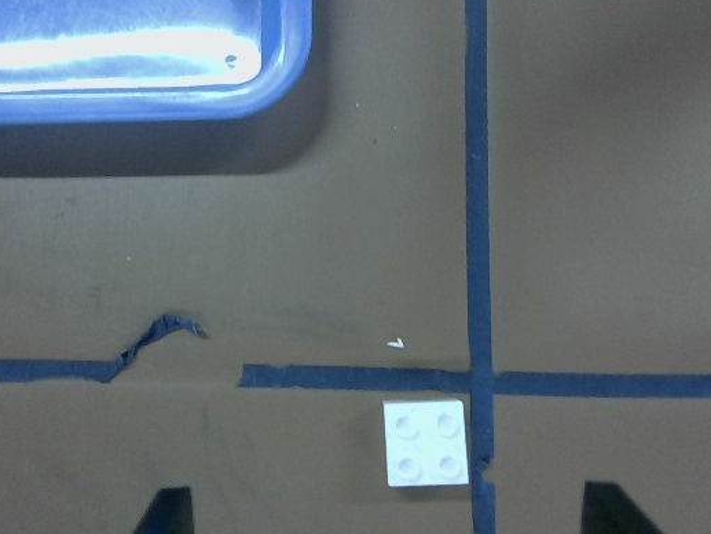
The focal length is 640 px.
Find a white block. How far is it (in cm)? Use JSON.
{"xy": [424, 431], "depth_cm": 25.1}
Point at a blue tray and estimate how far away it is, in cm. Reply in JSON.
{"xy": [18, 29], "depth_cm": 30.4}
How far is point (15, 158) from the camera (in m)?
0.295
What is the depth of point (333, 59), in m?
0.296
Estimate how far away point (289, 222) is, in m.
0.286
